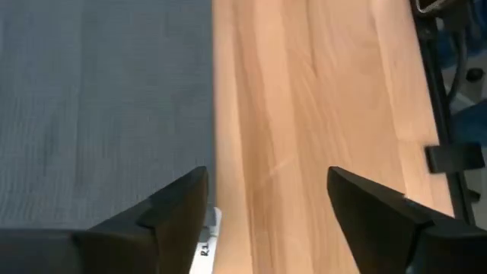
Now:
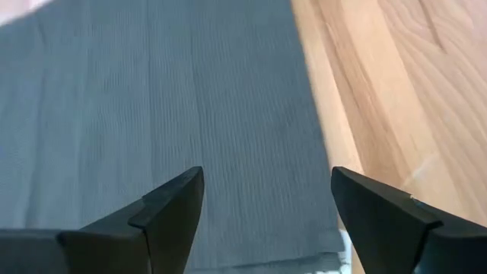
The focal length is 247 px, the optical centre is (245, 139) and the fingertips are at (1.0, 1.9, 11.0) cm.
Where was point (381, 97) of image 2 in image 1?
[268, 101]
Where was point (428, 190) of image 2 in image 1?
[285, 180]
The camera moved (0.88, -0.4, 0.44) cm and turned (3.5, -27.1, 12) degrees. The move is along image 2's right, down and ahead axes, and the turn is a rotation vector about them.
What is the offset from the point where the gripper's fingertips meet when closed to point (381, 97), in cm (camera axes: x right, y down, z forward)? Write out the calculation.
Same point in image 1: (268, 101)
Lens distortion: small, but there's too little parallax to triangulate reliably
Depth by eye ≈ 17.3 cm
Right of the camera = (x − centre x) × depth / focal length = (381 − 245) × 17.3 / 247 = 9.5 cm
Down from the camera = (y − centre y) × depth / focal length = (97 − 139) × 17.3 / 247 = -2.9 cm
Offset = (right, down, depth) − fingertips = (9.5, -2.9, 17.3) − (1.0, 1.9, 11.0) = (8.5, -4.8, 6.3) cm
Between the fingers? no
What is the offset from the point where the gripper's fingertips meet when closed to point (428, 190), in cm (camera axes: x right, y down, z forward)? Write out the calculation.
Same point in image 1: (285, 180)
Lens distortion: small, but there's too little parallax to triangulate reliably
Depth by eye ≈ 15.2 cm
Right of the camera ≈ 11.4 cm
Down from the camera ≈ 3.2 cm
Offset = (right, down, depth) − fingertips = (11.4, 3.2, 15.2) − (1.0, 1.9, 11.0) = (10.4, 1.3, 4.2) cm
Between the fingers? no
